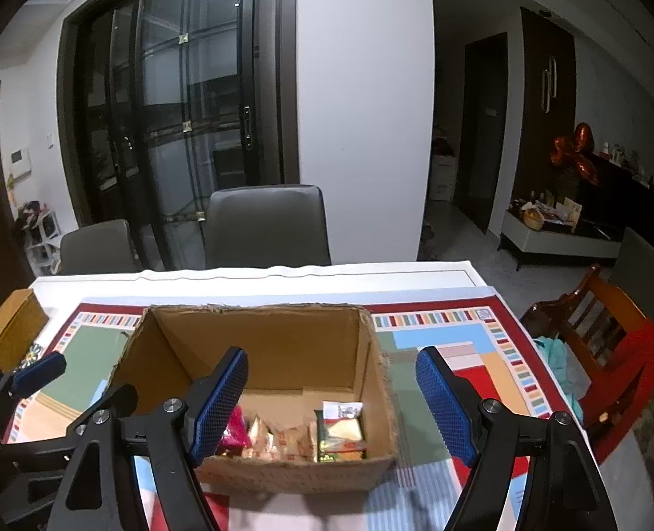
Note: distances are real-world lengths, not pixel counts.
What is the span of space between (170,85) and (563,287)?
3.034 metres

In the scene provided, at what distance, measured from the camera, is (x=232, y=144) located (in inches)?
47.57

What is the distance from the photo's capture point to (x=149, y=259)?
1652 mm

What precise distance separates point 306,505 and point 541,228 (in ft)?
7.513

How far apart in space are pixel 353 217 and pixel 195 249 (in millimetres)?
970

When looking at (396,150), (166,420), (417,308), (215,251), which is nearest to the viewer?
(166,420)

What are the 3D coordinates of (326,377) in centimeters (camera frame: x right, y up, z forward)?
(-0.1, -13.3, 30.9)

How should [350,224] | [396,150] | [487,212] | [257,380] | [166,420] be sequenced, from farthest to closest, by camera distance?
[487,212] → [350,224] → [396,150] → [257,380] → [166,420]

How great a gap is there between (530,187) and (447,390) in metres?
2.554

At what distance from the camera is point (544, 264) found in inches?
74.97

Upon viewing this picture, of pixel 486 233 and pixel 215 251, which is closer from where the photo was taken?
pixel 215 251

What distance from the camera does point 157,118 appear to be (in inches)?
43.17

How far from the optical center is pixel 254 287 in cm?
54.0

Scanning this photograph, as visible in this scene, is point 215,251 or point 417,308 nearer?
point 417,308

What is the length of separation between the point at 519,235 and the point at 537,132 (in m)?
0.919

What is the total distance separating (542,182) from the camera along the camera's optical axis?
177.6cm

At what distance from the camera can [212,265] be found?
32.26 inches

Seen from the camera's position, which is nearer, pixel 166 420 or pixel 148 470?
pixel 166 420

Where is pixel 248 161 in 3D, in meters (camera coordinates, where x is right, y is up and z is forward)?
(-0.383, 0.508, 1.236)

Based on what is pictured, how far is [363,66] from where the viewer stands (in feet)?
3.010

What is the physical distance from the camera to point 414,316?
0.456m

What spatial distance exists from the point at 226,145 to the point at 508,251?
238.7cm

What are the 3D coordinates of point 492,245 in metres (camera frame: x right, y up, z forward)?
(1.560, 0.202, 2.245)
